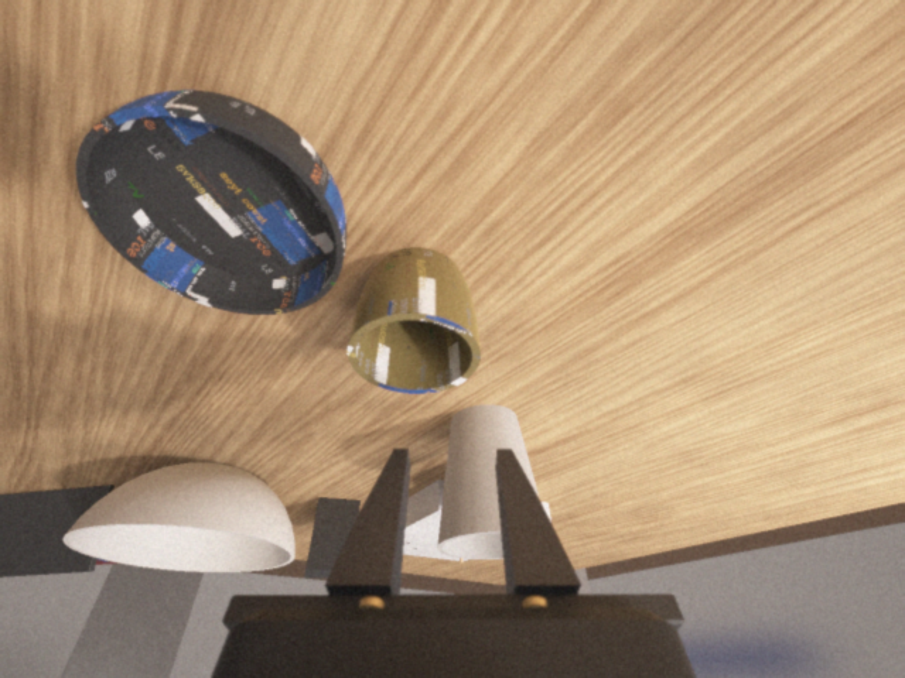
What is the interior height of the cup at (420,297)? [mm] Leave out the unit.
41
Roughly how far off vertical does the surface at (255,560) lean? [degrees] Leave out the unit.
14
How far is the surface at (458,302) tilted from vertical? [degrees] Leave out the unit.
3
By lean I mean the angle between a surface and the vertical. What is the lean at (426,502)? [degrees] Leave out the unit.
0
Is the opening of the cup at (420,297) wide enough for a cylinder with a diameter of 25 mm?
yes
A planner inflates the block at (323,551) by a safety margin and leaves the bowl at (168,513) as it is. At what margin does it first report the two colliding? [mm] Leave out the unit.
15
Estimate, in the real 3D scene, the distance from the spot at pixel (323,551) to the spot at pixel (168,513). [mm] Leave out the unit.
153
